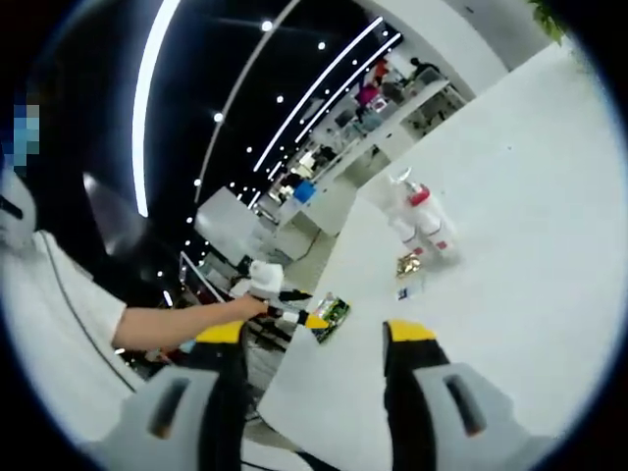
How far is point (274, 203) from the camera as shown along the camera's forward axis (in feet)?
16.611

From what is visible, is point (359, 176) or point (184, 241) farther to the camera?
point (184, 241)

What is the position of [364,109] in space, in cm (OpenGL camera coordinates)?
(114.6, 291.1, -411.5)

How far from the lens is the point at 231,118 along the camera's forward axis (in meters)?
3.089

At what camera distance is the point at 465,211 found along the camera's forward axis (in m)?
0.334

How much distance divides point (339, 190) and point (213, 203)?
3254 mm

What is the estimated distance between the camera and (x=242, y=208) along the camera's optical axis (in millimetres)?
4765

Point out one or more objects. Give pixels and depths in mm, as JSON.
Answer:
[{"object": "green sachet", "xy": [332, 315], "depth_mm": 487}, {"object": "bottles", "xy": [422, 220], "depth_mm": 281}]

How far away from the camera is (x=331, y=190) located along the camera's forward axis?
277.6 centimetres

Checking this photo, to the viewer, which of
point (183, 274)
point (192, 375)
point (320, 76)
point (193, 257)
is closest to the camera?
point (192, 375)

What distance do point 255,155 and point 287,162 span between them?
2.850 feet

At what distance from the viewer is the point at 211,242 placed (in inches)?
183.03

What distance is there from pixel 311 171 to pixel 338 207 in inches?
104.25

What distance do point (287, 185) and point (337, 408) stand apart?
5.027 m

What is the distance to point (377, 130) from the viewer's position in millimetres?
2743

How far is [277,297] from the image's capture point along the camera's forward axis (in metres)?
0.421

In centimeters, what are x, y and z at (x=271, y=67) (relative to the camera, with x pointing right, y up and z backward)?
(-76.9, 286.5, -262.8)
